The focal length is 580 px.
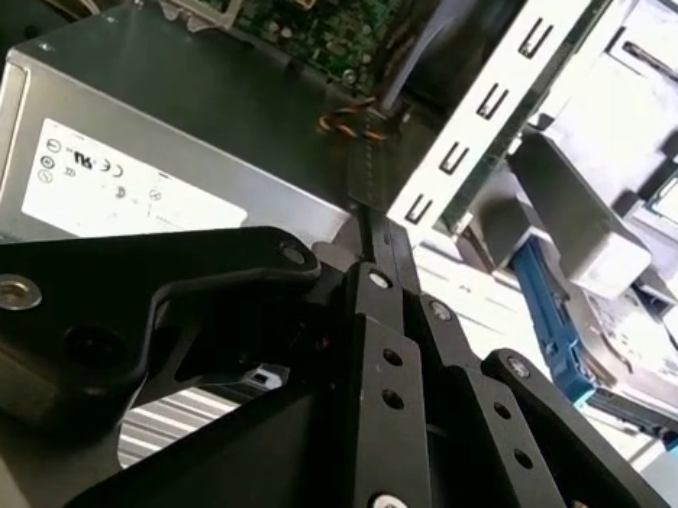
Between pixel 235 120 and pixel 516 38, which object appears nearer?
pixel 516 38

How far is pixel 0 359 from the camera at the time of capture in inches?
2.55

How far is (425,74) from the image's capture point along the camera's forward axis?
195 mm

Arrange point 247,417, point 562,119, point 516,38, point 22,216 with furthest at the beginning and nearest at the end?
point 562,119 > point 22,216 > point 516,38 > point 247,417

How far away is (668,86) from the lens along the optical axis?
336mm

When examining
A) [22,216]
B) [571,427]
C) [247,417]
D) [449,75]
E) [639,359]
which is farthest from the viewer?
[639,359]

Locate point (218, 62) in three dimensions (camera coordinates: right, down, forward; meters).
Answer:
(-0.059, -0.093, 0.280)

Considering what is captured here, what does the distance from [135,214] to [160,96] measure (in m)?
0.046

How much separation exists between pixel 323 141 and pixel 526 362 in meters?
0.176

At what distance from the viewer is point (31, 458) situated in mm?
65

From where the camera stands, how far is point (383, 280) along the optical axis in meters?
0.125

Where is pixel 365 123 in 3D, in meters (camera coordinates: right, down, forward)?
(0.014, -0.066, 0.290)

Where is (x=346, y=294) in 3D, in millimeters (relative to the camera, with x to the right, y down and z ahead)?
(2, 8, 112)

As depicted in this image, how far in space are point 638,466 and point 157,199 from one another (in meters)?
0.514

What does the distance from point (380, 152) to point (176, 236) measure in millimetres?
194

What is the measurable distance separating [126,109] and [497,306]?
0.316 meters

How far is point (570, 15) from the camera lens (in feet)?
0.546

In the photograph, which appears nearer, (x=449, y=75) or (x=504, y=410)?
(x=504, y=410)

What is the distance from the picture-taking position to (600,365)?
0.276 m

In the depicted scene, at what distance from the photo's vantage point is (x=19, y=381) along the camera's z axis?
65 millimetres

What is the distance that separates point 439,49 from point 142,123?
0.349 ft

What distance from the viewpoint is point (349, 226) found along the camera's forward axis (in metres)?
0.155

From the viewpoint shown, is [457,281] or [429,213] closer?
[429,213]
